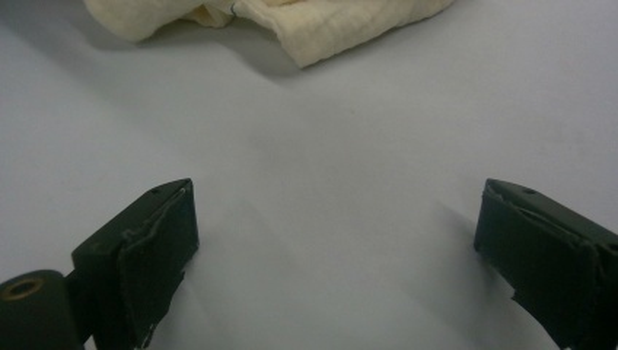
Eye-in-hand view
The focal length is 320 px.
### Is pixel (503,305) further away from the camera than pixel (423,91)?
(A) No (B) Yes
A

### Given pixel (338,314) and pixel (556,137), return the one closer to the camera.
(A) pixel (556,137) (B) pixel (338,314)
B

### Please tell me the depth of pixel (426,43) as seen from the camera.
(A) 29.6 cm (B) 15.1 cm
B

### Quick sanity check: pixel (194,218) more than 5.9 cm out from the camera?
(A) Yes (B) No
A

